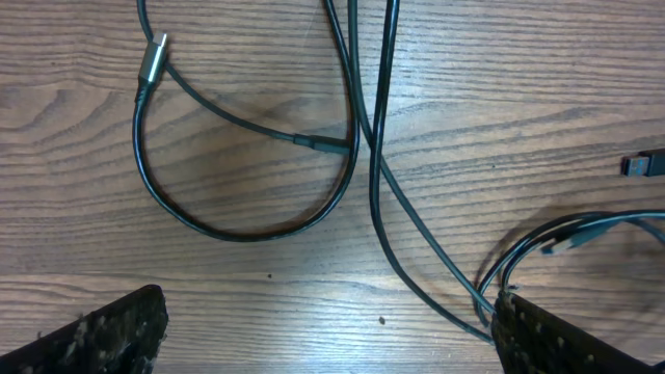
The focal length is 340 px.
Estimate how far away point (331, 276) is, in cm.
23.7
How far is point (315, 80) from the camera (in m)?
0.207
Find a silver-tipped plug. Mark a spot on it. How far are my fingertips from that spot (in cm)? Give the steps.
Where the fingertips would meet: pixel (330, 307), depth: about 9.5 cm
Silver-tipped plug: pixel (156, 50), depth: about 18.9 cm
Ahead = object depth - fingertip depth = 18.9 - 9.5 = 9.4 cm
Right of the fingertips: about -9.9 cm
Down from the fingertips: about -11.1 cm
Straight-line distance = sqrt(ahead^2 + right^2 + down^2) = sqrt(9.4^2 + (-9.9)^2 + (-11.1)^2) = 17.6 cm
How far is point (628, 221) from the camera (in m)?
0.237
